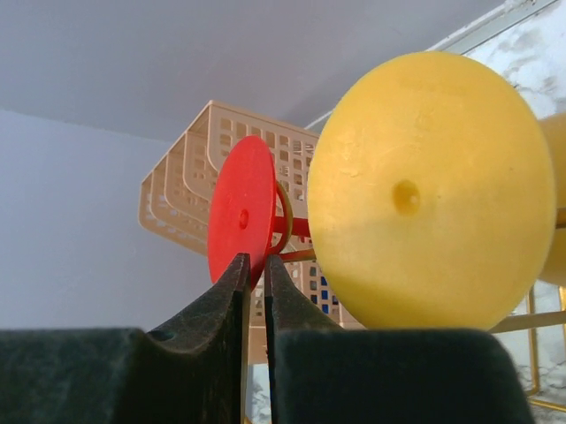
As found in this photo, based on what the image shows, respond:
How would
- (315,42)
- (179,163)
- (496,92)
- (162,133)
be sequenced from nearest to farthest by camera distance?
(496,92) < (315,42) < (179,163) < (162,133)

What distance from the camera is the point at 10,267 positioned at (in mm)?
643

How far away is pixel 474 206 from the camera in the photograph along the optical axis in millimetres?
85

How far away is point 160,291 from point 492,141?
2.530 feet

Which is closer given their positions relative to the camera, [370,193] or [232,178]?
[370,193]

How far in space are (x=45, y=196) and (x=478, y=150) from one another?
77.9 cm

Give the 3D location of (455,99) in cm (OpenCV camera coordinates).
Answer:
(3.9, -2.6, 8.8)

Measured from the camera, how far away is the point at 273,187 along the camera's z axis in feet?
0.476

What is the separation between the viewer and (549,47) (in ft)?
1.329

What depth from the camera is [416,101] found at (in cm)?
9.7

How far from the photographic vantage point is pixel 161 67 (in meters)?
0.580

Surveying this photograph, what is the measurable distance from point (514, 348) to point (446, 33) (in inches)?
15.64

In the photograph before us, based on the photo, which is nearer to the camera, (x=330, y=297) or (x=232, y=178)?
(x=232, y=178)

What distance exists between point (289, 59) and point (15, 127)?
52.5 centimetres

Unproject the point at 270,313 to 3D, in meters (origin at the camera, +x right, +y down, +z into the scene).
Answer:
(-0.003, 0.023, 0.089)

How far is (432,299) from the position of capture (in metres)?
0.091

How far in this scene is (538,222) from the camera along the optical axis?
0.245 ft

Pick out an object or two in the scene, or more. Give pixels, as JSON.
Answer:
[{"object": "red wine glass", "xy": [242, 208]}, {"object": "yellow wine glass", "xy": [428, 189]}]
